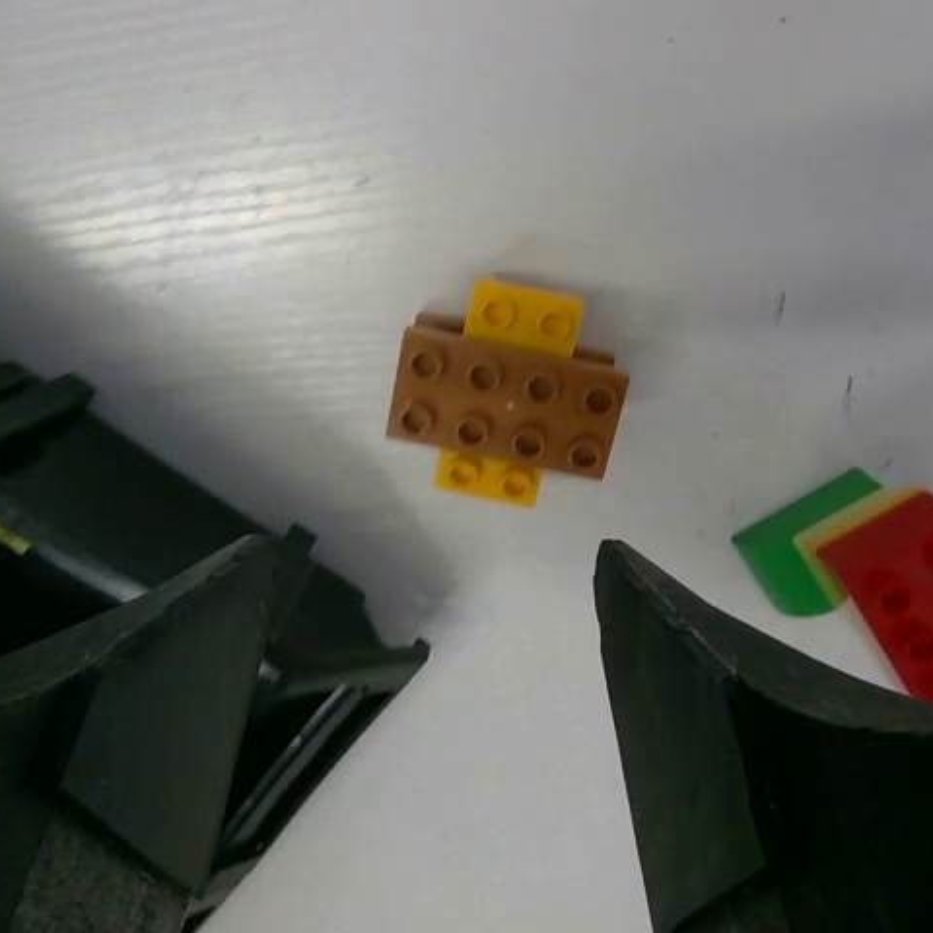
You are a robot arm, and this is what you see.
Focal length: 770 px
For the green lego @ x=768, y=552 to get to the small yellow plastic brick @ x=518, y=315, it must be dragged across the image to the left.
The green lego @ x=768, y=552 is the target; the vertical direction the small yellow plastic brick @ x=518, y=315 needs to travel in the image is down.
